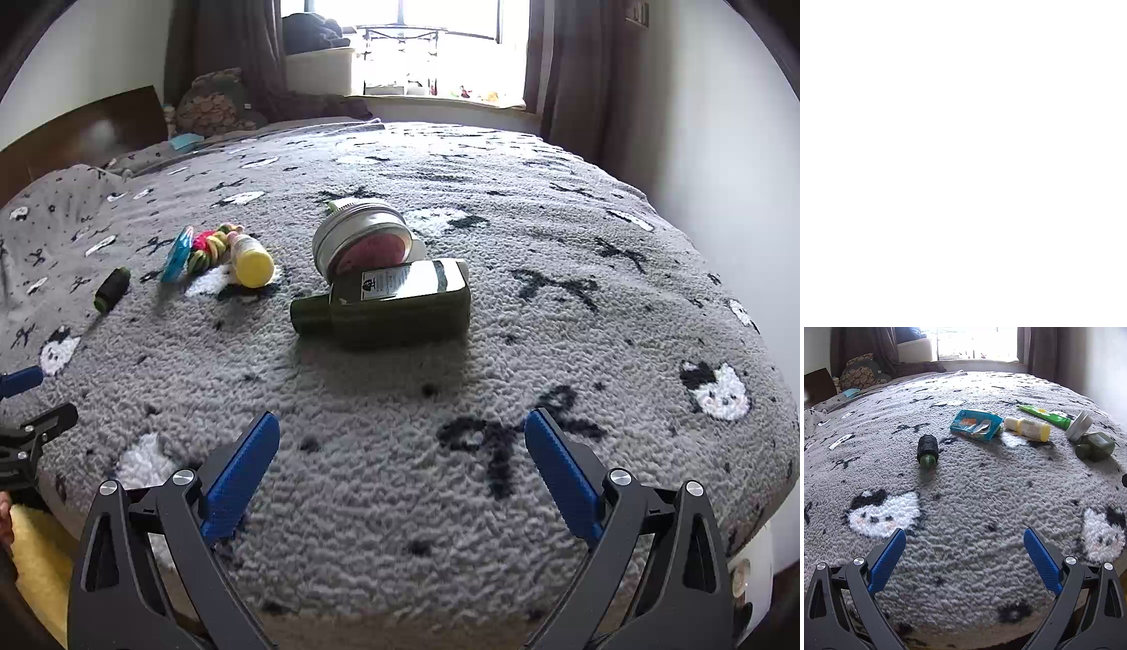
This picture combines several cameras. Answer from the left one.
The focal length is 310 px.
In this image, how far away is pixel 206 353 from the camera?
175mm

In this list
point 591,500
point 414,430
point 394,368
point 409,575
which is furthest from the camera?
point 394,368

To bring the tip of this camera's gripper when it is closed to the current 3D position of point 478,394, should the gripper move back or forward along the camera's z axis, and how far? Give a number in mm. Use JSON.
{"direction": "forward", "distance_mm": 24}

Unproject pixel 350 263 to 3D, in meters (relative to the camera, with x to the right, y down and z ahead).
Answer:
(-0.031, -0.041, 0.188)

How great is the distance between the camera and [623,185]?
0.503 metres

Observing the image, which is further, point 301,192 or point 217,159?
point 217,159

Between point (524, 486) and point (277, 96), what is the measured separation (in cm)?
183.6

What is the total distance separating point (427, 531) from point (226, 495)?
0.258 ft

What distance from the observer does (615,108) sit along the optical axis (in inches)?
39.56

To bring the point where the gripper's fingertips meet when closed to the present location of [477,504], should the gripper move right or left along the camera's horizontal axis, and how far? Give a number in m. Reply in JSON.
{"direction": "right", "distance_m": 0.032}

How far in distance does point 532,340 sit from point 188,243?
0.292 m

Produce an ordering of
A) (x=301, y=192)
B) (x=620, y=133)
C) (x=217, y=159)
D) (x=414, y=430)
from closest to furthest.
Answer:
1. (x=414, y=430)
2. (x=301, y=192)
3. (x=217, y=159)
4. (x=620, y=133)

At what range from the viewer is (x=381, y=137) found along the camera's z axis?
2.245 feet

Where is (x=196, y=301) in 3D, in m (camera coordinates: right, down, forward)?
(-0.168, -0.023, 0.214)

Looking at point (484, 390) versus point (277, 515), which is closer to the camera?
point (277, 515)

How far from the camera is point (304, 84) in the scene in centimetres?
122.0

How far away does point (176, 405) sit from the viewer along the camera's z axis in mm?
141

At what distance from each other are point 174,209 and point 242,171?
0.599ft

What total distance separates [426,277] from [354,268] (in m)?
0.047

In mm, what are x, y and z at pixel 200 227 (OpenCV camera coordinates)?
(-266, -135, 333)

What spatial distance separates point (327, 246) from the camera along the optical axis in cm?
18.3

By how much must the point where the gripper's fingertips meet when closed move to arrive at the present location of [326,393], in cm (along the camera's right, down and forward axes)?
(-3.9, -0.3, 2.5)

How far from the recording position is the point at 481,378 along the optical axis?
0.525 feet

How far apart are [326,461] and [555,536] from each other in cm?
10.7

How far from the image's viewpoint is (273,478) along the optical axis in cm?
11.7

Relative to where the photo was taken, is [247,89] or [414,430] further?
[247,89]

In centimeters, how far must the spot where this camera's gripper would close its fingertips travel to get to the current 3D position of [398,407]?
1.9
